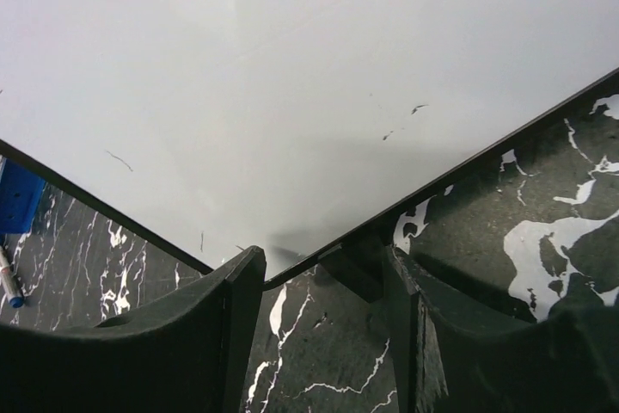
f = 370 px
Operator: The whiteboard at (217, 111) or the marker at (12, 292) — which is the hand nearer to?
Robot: the whiteboard
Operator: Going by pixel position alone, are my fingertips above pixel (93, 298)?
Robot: yes
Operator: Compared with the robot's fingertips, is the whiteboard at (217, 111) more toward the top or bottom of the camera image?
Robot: top
